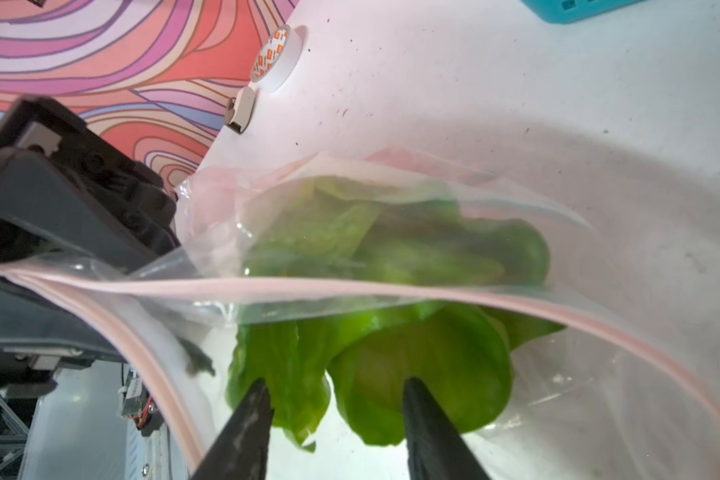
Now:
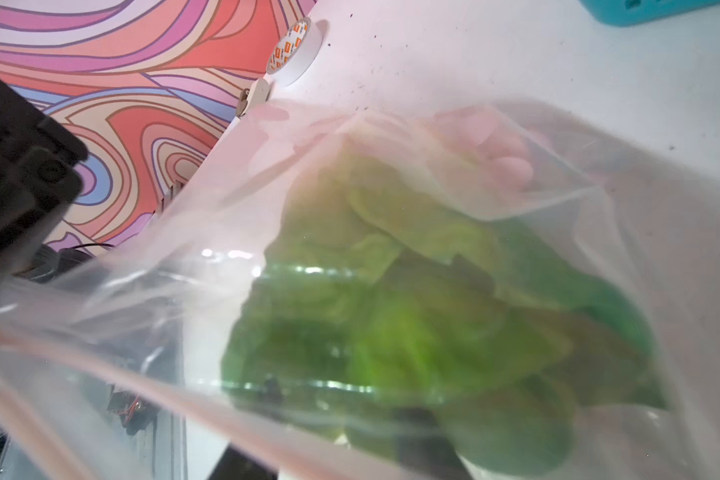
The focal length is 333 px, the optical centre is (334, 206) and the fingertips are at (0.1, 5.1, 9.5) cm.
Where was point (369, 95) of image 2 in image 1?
[349, 97]
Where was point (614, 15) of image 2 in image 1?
[554, 15]
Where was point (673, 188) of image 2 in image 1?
[607, 166]
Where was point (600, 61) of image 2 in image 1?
[547, 56]
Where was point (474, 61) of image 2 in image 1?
[440, 60]
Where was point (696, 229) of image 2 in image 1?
[626, 200]
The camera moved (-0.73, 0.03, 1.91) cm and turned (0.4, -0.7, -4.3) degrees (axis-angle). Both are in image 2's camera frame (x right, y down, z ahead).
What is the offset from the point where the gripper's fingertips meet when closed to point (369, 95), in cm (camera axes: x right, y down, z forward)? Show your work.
In image 1: (349, 97)
Lens distortion: small
With the camera's turn undone = (349, 97) rotated by (-0.4, 0.7, 4.3) degrees = (361, 101)
Parallax in x = 361 - 369 = -8 px, too small to triangulate
Depth ≈ 31.6 cm
Right of the camera ≈ 3.3 cm
Down from the camera ≈ -9.8 cm
From the fingertips = (right, down, depth) - fingertips = (3.3, -9.8, 31.6) - (0.1, 5.1, 9.5) = (3.2, -14.9, 22.1) cm
Between the fingers? no
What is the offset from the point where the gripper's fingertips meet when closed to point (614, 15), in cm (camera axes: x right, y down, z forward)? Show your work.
In image 1: (554, 15)
Lens distortion: small
With the camera's turn undone = (554, 15) rotated by (-0.4, 0.7, 4.3) degrees = (573, 34)
Parallax in x = 573 - 614 = -41 px
Pixels from centre = 573 - 334 = 239 px
Depth = (focal length * move right - pixels from centre * move ahead) / parallax = (333 * (-0.73) - 239 * 1.91) / (-41) = (-243.09 - 456.49) / (-41) = -699.58 / (-41) = 17.1 cm
Right of the camera ≈ 14.4 cm
Down from the camera ≈ -9.2 cm
From the fingertips = (right, down, depth) - fingertips = (14.4, -9.2, 17.1) - (0.1, 5.1, 9.5) = (14.3, -14.3, 7.6) cm
Between the fingers? no
